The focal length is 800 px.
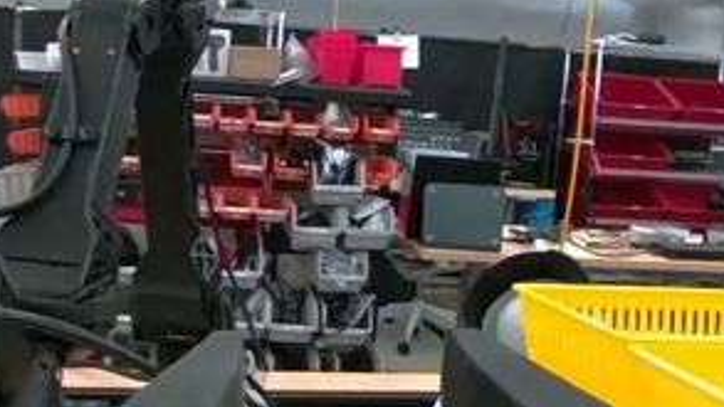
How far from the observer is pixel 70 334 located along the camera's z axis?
40.0cm

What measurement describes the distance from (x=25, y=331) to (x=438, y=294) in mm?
3843

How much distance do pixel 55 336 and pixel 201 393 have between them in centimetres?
35.2

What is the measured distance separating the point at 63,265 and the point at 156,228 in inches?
8.86

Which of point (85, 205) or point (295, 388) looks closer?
point (85, 205)

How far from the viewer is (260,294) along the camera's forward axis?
2366 millimetres

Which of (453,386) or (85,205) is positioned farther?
(85,205)

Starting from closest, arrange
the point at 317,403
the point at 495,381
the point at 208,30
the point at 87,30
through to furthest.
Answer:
the point at 495,381
the point at 87,30
the point at 208,30
the point at 317,403

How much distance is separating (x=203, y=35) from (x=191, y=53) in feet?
0.08

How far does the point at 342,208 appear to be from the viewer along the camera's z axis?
2352 mm

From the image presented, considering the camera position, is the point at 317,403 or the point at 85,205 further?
the point at 317,403

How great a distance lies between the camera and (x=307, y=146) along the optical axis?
7.686ft

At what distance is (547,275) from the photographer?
2.273 ft

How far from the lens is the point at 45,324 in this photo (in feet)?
1.26

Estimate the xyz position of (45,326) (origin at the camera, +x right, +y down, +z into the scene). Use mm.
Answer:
(-159, 62, 384)

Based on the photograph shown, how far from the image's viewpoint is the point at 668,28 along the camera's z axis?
18.198 feet

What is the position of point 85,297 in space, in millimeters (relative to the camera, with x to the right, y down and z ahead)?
(-154, 52, 428)

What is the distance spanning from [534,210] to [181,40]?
11.213ft

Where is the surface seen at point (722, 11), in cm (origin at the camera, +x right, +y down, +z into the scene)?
(233.7, -126.1, 558.1)

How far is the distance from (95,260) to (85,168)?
57 mm

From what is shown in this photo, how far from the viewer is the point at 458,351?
101 mm

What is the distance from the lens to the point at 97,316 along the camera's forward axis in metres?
0.42

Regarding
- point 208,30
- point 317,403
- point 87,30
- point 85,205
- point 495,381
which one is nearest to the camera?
point 495,381
